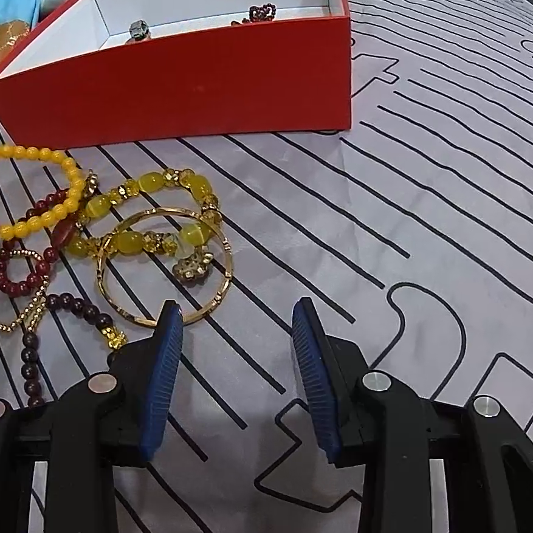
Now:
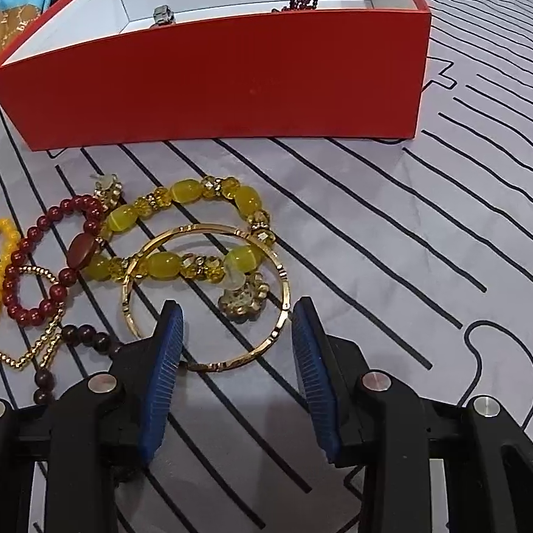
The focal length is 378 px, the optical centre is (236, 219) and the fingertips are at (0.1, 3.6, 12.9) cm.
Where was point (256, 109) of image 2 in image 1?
[213, 110]
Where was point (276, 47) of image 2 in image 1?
[233, 56]
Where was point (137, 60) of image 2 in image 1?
[114, 73]
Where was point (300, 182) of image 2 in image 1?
[246, 170]
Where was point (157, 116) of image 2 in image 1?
[130, 121]
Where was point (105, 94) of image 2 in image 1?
[83, 103]
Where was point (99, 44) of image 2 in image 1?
[82, 59]
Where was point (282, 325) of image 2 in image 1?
[226, 289]
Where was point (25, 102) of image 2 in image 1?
[16, 112]
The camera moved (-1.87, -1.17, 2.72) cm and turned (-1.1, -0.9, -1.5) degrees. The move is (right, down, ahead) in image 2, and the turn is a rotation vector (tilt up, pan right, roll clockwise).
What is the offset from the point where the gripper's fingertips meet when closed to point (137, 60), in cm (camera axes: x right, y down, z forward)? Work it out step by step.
Same point in image 1: (114, 73)
Lens distortion: too large to triangulate
Depth ~ 15.1 cm
Right of the camera ~ -4.3 cm
Down from the camera ~ -7.0 cm
Offset = (right, down, depth) - fingertips = (-4.3, -7.0, 15.1) - (0.1, 3.6, 12.9) = (-4.4, -10.6, 2.2) cm
Between the fingers? no
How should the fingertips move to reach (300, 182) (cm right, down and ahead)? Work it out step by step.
Same point in image 1: (246, 170)
Lens distortion: small
With the camera's turn undone = (246, 170) rotated by (1.1, 0.9, 1.5) degrees = (253, 163)
Shift in x = 253 - 300 = -47 px
Pixels from centre = 253 - 236 = 17 px
Depth = (focal length * move right - pixels from centre * move ahead) / shift = (378 * (-1.87) - 17 * 2.72) / (-47) = (-706.86 - 46.24) / (-47) = -753.1 / (-47) = 16.0 cm
Right of the camera = (x - centre x) * depth / focal length = (300 - 236) * 16.0 / 378 = 2.7 cm
Down from the camera = (y - centre y) * depth / focal length = (182 - 219) * 16.0 / 378 = -1.6 cm
Offset = (right, down, depth) - fingertips = (2.7, -1.6, 16.0) - (0.1, 3.6, 12.9) = (2.6, -5.2, 3.1) cm
Between the fingers? no
